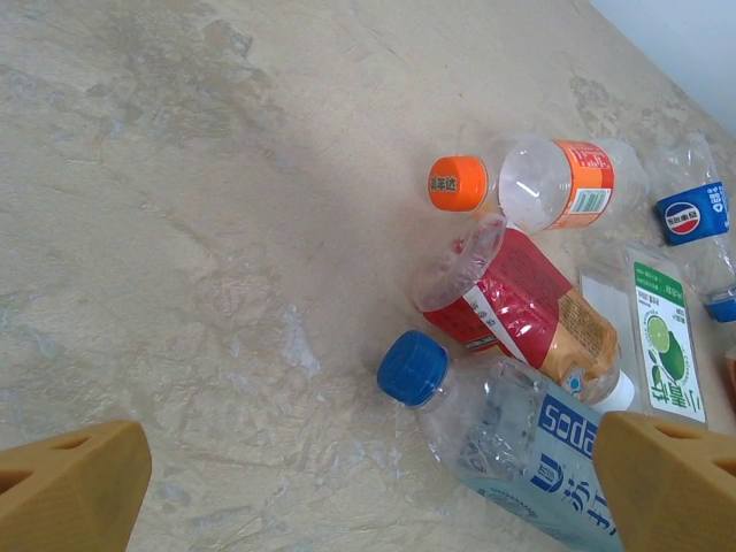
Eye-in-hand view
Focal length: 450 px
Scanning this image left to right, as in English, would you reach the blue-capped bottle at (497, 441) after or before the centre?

after

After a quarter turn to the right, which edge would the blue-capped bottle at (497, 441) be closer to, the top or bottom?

bottom

